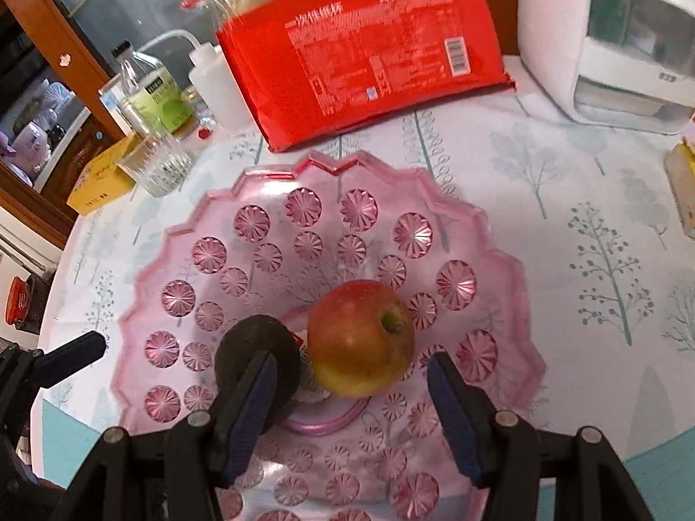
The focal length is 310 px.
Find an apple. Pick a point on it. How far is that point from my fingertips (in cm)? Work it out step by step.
Where the fingertips would meet: pixel (354, 361), depth: about 12.9 cm
Apple: pixel (361, 336), depth: about 15.3 cm
Forward = object depth - fingertip depth = 15.3 - 12.9 = 2.4 cm
Right of the fingertips: about 0.4 cm
Down from the fingertips: about -0.7 cm
Straight-line distance = sqrt(forward^2 + right^2 + down^2) = sqrt(2.4^2 + 0.4^2 + (-0.7)^2) = 2.5 cm
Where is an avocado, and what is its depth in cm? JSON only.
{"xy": [251, 335], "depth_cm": 17.7}
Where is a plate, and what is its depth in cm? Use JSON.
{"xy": [452, 232], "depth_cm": 17.3}
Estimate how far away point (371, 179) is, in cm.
19.7
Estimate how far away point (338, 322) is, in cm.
15.7
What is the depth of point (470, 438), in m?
0.069
